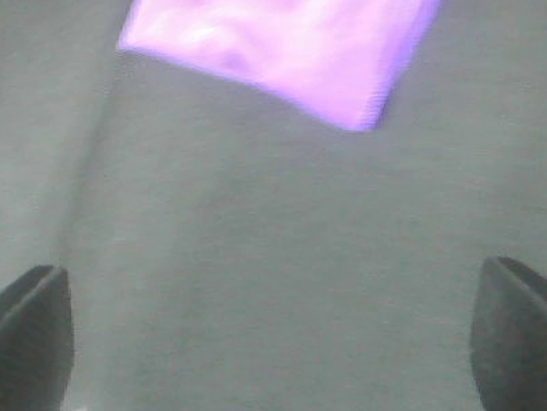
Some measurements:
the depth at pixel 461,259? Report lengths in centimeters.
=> Close to 43.5 cm.
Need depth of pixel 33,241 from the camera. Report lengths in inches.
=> 19.4 in or so.
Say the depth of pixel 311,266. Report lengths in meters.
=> Estimated at 0.453 m.
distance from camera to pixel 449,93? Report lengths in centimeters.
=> Estimated at 44.2 cm.
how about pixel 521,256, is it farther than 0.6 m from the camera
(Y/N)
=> N.
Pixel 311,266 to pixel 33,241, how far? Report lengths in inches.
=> About 7.8 in.
